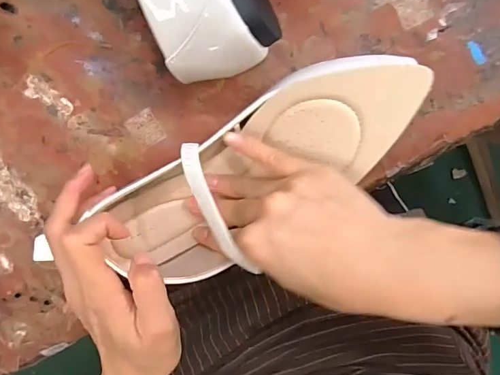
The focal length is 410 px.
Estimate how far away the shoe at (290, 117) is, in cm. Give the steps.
Opposite edges: (119, 274), (428, 69)
Actual size parallel to the image plane ≈ 24.7 cm
Size in the image = √((428 − 119)² + (274 − 69)²) = 371 px
Depth = focal length × actual size / size in the image = 410 × 24.7 / 371 = 27.3 cm
